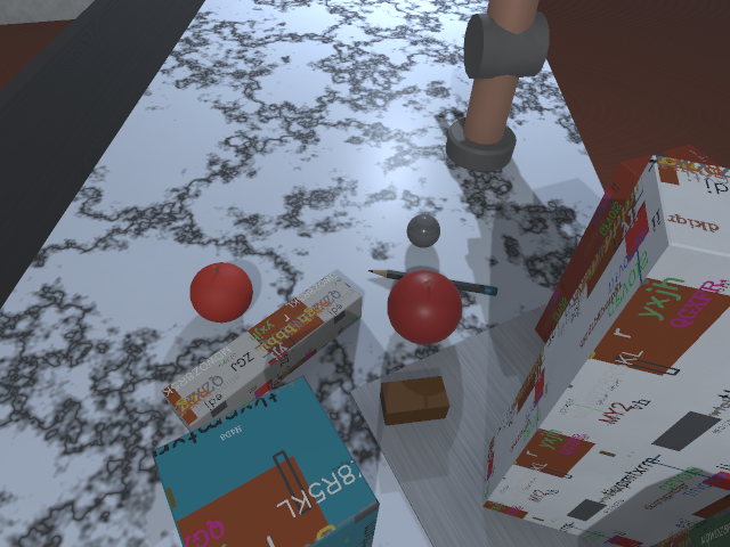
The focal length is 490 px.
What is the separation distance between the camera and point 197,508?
198 millimetres

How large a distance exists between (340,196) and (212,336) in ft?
0.837

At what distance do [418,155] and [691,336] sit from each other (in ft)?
1.825

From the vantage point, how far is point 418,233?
56.5cm

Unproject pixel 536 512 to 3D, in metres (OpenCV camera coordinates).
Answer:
(0.130, 0.182, 0.374)

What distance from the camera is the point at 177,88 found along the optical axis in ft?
2.680

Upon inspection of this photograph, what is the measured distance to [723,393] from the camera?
0.218 meters

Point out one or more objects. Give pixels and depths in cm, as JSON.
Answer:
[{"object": "block", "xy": [413, 400], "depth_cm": 43.0}, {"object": "ball", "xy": [423, 230], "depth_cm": 56.3}, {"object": "box", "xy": [265, 353], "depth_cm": 44.4}]

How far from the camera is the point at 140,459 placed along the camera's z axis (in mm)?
415

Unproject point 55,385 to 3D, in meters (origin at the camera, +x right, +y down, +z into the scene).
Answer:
(-0.288, 0.104, 0.457)

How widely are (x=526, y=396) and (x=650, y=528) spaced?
0.419ft

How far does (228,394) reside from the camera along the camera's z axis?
1.365 feet

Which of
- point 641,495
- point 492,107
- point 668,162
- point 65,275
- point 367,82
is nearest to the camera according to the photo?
point 668,162

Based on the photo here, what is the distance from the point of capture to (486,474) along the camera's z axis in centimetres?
41.2

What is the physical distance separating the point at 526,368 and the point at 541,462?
0.587 feet

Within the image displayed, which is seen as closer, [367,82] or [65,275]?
[65,275]

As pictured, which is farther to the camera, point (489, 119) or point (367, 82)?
point (367, 82)

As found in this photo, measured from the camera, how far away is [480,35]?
574 mm
